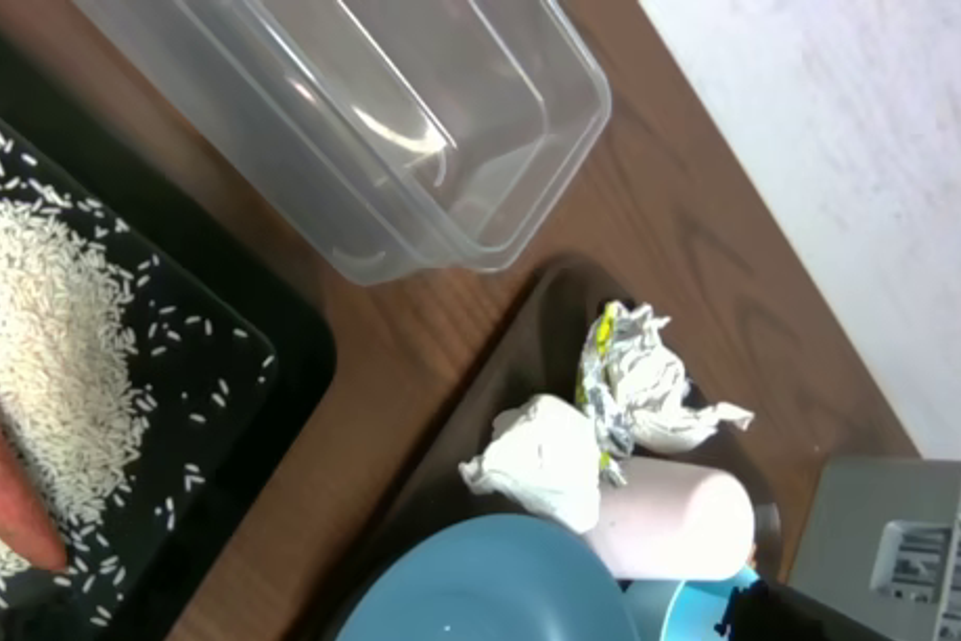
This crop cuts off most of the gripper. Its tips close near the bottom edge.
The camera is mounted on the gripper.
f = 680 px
* **the brown tray at <528, 367> forward distance from tips along the gripper's axis (centimetres):** 29.1
* **the black tray at <174, 564> approach-axis distance ahead of gripper (centimetres):** 14.1
* **required lateral move for the brown tray at <528, 367>:** right
* **left/right shift for the black tray at <174, 564> (centimetres; positive means left):** 9.2
